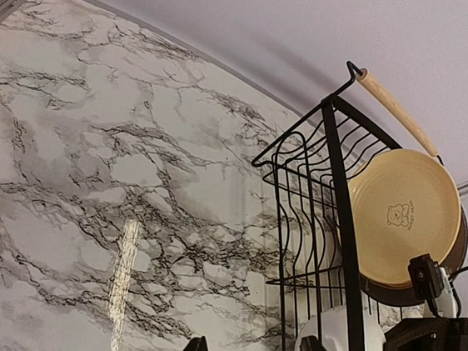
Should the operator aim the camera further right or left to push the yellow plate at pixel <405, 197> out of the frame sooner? left
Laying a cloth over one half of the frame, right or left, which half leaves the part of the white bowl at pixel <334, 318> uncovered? left
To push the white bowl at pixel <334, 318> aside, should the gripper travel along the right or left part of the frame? right
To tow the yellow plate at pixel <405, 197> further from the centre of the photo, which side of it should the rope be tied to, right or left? right
